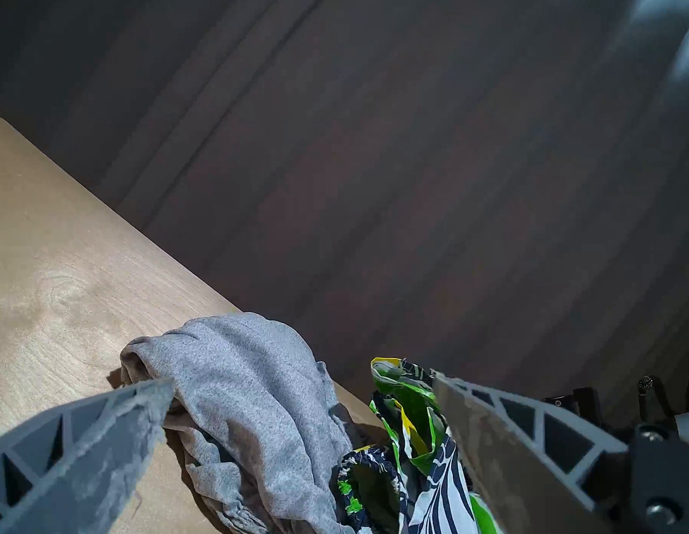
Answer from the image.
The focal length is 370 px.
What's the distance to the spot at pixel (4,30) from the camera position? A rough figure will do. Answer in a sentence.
In this image, the depth of the spot at pixel (4,30) is roughly 29in.
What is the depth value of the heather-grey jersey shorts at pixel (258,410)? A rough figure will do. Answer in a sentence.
Looking through the camera, the heather-grey jersey shorts at pixel (258,410) are about 9in away.
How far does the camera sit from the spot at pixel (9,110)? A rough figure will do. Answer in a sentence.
The distance between the lens and the spot at pixel (9,110) is 31in.
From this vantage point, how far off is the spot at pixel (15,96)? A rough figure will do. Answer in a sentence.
The estimated depth of the spot at pixel (15,96) from the camera is 30in.
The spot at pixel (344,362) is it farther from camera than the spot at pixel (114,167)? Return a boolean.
True
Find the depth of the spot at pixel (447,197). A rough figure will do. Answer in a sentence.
The spot at pixel (447,197) has a depth from the camera of 38in.
